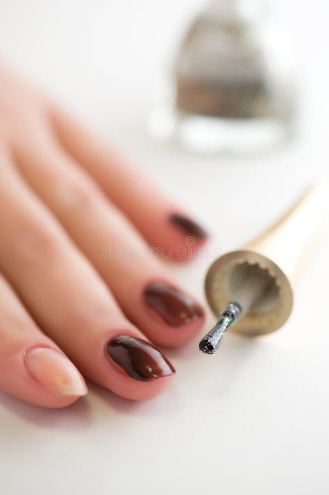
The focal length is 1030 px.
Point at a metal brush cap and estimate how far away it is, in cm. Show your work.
Location: (233, 279)
Endpoints: (215, 262), (286, 320)
Apparent size = sqrt((286 - 215)^2 + (320 - 262)^2) = 92 px
Physical size: about 1.8 cm
Distance = focal length * physical size / apparent size = 1030 * 1.8 / 92 = 20.2 cm
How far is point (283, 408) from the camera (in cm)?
19.3
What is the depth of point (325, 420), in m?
0.191
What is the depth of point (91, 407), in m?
0.190
